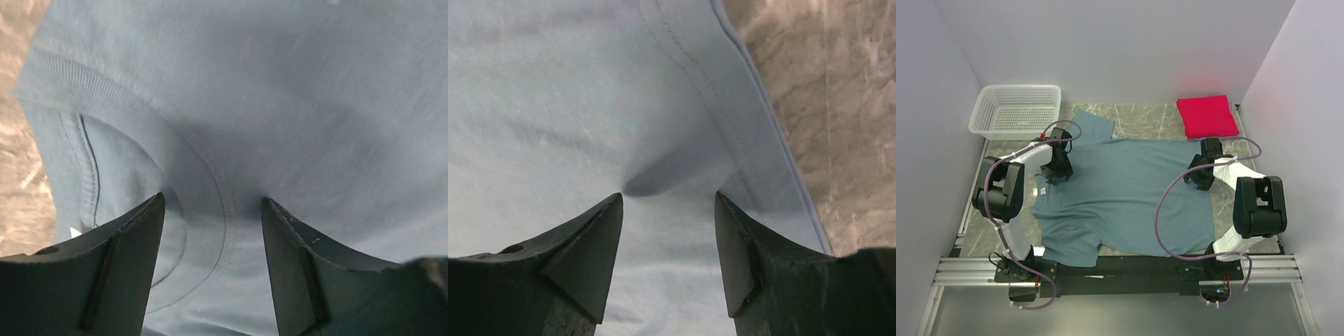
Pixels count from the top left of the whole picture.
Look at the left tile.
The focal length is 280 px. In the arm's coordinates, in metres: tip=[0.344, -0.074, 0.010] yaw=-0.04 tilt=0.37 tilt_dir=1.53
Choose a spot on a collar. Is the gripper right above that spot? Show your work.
Collar: at (199, 168)
Spot straight below the gripper: (211, 202)
Gap right in the picture ≈ -0.006 m
Gap up in the picture ≈ 0.021 m
Picture right, in the arm's axes = (cos(yaw), sin(yaw)) = (cos(-0.04), sin(-0.04)) = (0.999, -0.040)
Picture up, in the arm's axes = (-sin(yaw), cos(yaw)) = (0.040, 0.999)
Move = gap right × picture right + gap up × picture up = -0.006 × (0.999, -0.040) + 0.021 × (0.040, 0.999) = (-0.005, 0.021) m
Goal = tip + move = (0.344, -0.074) + (-0.005, 0.021) = (0.339, -0.053) m
Length of the move = √((-0.005)² + 0.021²) = 0.022 m
Lined up (within 0.02 m)? 0.022 ≥ 0.02, so no
